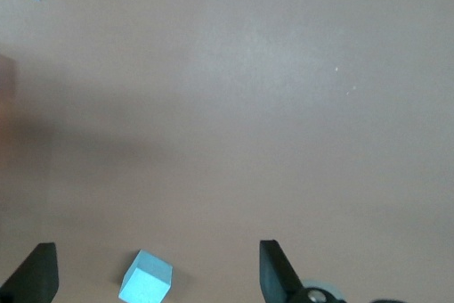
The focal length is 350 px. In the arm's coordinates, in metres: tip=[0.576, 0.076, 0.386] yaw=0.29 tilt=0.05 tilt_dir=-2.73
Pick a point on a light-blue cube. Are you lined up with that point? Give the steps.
Light-blue cube: at (147, 282)
Going straight down, the gripper lands at: (184, 127)
Gap right in the picture ≈ -0.057 m
Gap up in the picture ≈ -0.233 m
Picture right, in the arm's axes = (cos(yaw), sin(yaw)) = (cos(0.29), sin(0.29)) = (0.958, 0.286)
Picture up, in the arm's axes = (-sin(yaw), cos(yaw)) = (-0.286, 0.958)
Move = gap right · picture right + gap up · picture up = -0.057 · (0.958, 0.286) + (-0.233) · (-0.286, 0.958) = (0.012, -0.240) m
Target = tip + move = (0.576, 0.076) + (0.012, -0.240) = (0.588, -0.164) m
Length of the move = √(0.012² + (-0.240)²) = 0.240 m
Lined up (within 0.02 m)? 0.240 ≥ 0.02, so no
